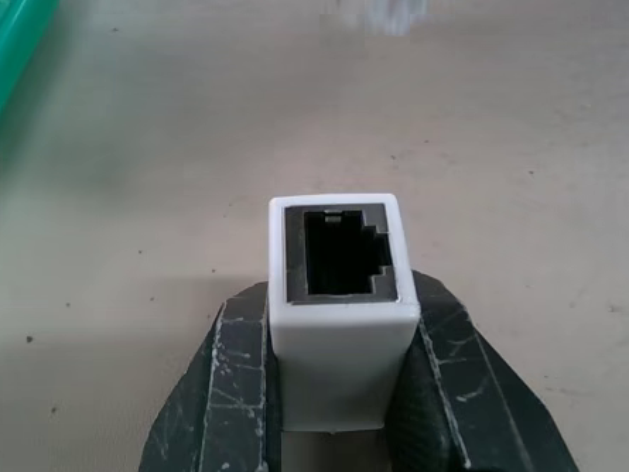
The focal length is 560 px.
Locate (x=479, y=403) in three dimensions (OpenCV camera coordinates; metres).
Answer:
(0.019, 0.019, 0.064)

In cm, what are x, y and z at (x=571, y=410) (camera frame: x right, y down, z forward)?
(4.2, 2.9, 9.3)

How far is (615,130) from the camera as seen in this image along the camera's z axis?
0.14m

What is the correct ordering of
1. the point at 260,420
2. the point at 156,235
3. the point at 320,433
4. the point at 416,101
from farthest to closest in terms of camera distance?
the point at 416,101
the point at 156,235
the point at 320,433
the point at 260,420

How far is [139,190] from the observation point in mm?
119

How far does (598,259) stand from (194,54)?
108mm

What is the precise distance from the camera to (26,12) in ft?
0.39

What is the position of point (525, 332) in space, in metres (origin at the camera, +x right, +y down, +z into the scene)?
(0.037, 0.017, 0.101)

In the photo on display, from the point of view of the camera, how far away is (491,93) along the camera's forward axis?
141mm

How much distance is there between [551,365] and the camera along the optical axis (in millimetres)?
98

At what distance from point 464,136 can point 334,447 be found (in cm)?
7.9

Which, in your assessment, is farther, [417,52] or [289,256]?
[417,52]

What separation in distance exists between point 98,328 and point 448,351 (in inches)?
2.48

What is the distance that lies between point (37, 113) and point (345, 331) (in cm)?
10.3

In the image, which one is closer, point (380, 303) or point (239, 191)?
point (380, 303)

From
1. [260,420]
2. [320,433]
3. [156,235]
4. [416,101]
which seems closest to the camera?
[260,420]

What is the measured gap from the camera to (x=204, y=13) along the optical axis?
16.1 cm

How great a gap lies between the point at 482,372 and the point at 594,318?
0.05m

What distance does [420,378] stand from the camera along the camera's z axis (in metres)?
0.07

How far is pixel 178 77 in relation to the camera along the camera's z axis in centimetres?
14.3

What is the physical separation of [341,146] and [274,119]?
0.02 m

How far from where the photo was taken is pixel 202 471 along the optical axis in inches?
2.25

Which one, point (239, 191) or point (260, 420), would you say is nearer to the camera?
point (260, 420)
